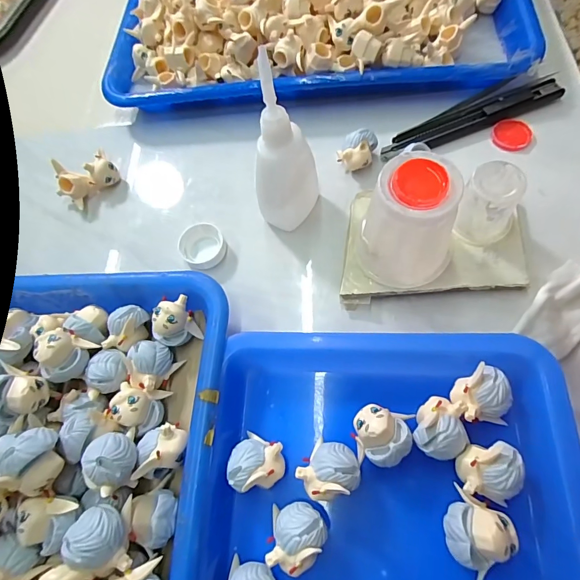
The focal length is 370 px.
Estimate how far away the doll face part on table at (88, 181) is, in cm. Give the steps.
Edge pixels: (57, 190), (121, 177)
Real size across the view ≈ 5.0 cm
Size in the image = √((121 − 57)² + (190 − 177)²) = 65 px
Distance from the camera = focal length × real size ÷ size in the image = 370 × 5.0 ÷ 65 = 28.5 cm
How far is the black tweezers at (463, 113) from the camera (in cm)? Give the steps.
Edge pixels: (380, 151), (558, 84)
Real size across the view ≈ 13.8 cm
Size in the image = √((558 − 380)² + (151 − 84)²) = 190 px
Distance from the camera = focal length × real size ÷ size in the image = 370 × 13.8 ÷ 190 = 26.9 cm
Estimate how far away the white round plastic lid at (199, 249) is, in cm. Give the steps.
Edge pixels: (178, 246), (227, 246)
Real size across the view ≈ 3.3 cm
Size in the image = 227 − 178 = 49 px
Distance from the camera = focal length × real size ÷ size in the image = 370 × 3.3 ÷ 49 = 24.9 cm
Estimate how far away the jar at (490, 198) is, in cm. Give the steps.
Edge pixels: (506, 161), (473, 244)
Real size across the view ≈ 5.2 cm
Size in the image = √((506 − 473)² + (244 − 161)²) = 89 px
Distance from the camera = focal length × real size ÷ size in the image = 370 × 5.2 ÷ 89 = 21.6 cm
